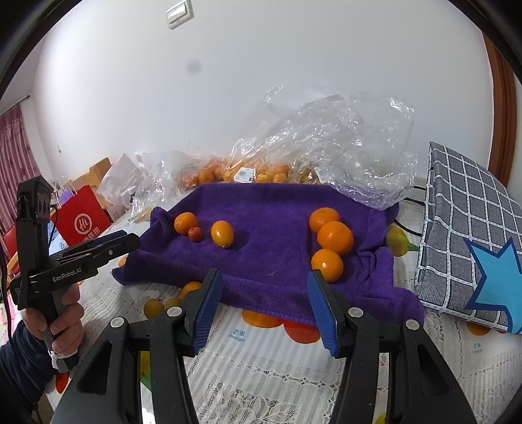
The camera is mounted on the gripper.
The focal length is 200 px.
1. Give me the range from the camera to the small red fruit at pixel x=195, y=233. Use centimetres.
28.7 centimetres
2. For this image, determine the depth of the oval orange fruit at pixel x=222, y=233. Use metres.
0.262 metres
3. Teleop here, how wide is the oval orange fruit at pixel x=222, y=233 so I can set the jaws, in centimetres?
3.3 centimetres
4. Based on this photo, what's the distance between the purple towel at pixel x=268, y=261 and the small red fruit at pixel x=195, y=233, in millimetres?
121 millimetres
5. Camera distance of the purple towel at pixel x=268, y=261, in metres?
0.238 metres
